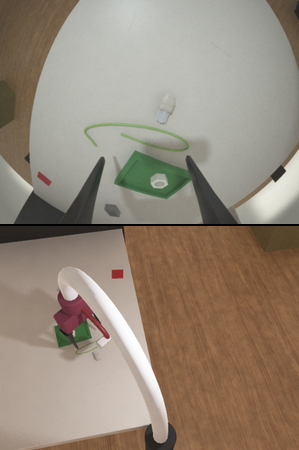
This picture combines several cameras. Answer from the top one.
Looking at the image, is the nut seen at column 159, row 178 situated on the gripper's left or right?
right

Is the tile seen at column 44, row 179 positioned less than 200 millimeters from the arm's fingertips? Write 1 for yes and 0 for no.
0

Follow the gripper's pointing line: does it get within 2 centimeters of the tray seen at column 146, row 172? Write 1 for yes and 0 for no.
0

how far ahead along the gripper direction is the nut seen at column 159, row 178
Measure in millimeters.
15 millimeters

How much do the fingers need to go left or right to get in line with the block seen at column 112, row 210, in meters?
left 0.086 meters

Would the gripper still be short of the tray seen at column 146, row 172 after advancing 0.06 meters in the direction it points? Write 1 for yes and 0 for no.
0

